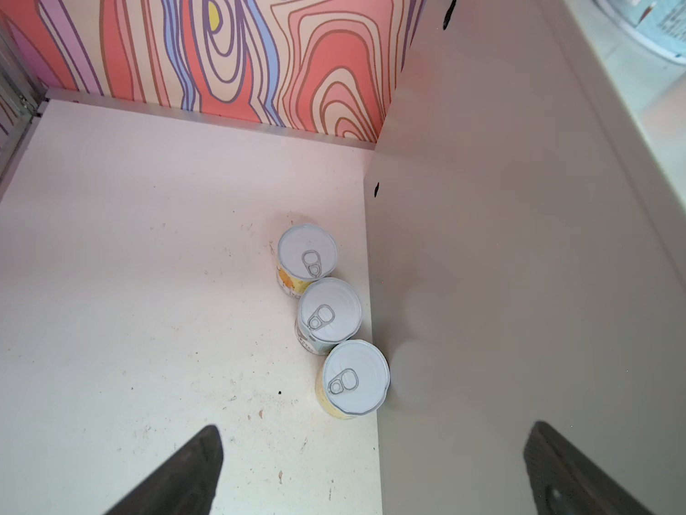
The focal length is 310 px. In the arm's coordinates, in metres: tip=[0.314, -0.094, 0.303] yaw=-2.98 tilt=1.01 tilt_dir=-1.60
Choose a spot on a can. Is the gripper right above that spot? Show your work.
Can: at (352, 383)
Spot straight below the gripper: (293, 453)
Error right in the picture ≈ 0.050 m
Error up in the picture ≈ 0.060 m
Picture right, in the arm's axes = (cos(yaw), sin(yaw)) = (cos(-2.98), sin(-2.98)) = (-0.987, -0.161)
Picture up, in the arm's axes = (-sin(yaw), cos(yaw)) = (0.161, -0.987)
Move = error right × picture right + error up × picture up = 0.050 × (-0.987, -0.161) + 0.060 × (0.161, -0.987) = (-0.040, -0.067) m
Goal = tip + move = (0.314, -0.094) + (-0.040, -0.067) = (0.274, -0.161) m
Length of the move = √((-0.040)² + (-0.067)²) = 0.078 m
Lined up (within 0.02 m)? 0.078 ≥ 0.02, so no
